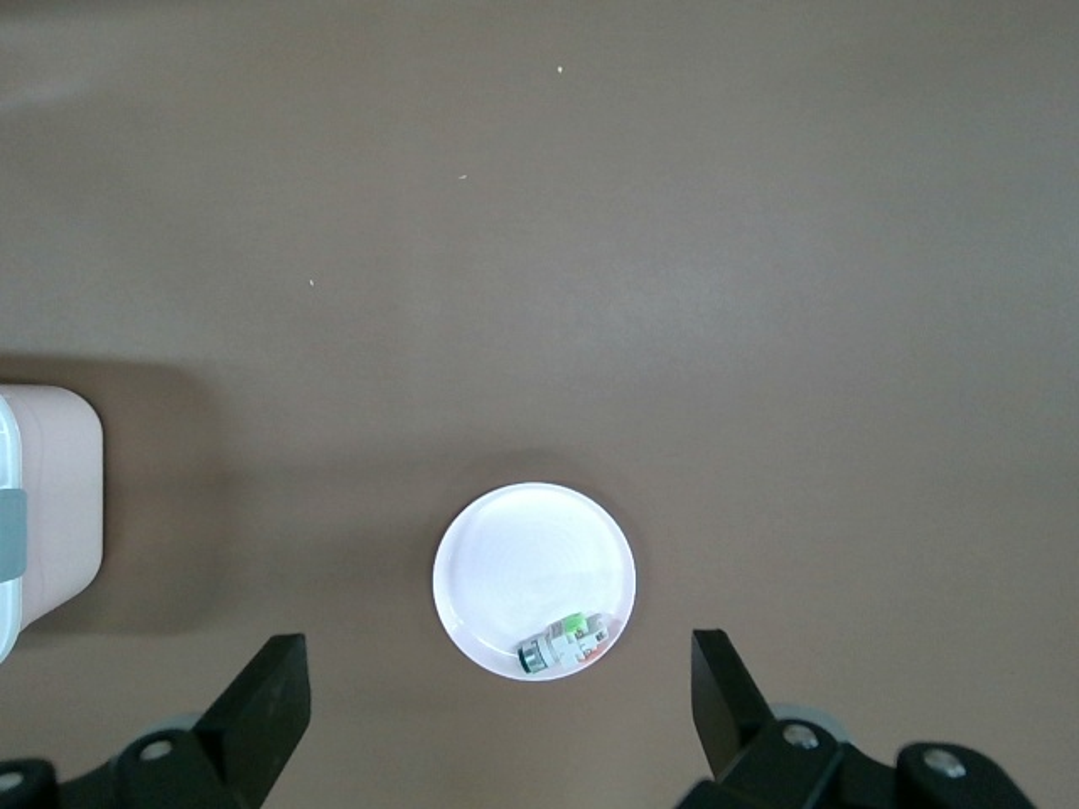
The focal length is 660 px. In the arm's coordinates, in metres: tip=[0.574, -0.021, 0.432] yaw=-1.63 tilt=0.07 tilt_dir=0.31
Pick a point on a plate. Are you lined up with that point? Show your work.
Plate: pixel (533, 555)
Spot straight below the gripper: (539, 447)
Offset right in the image ≈ -0.007 m
Offset up in the image ≈ -0.100 m
Image right, in the arm's axes = (cos(yaw), sin(yaw)) = (cos(-1.63), sin(-1.63)) = (-0.059, -0.998)
Image up, in the arm's axes = (-sin(yaw), cos(yaw)) = (0.998, -0.059)
Move = offset right × image right + offset up × image up = -0.007 × (-0.059, -0.998) + (-0.100) × (0.998, -0.059) = (-0.099, 0.013) m
Goal = tip + move = (0.574, -0.021) + (-0.099, 0.013) = (0.475, -0.008) m
Distance to move = √((-0.099)² + 0.013²) = 0.100 m
Lined up (within 0.02 m)? 0.100 ≥ 0.02, so no
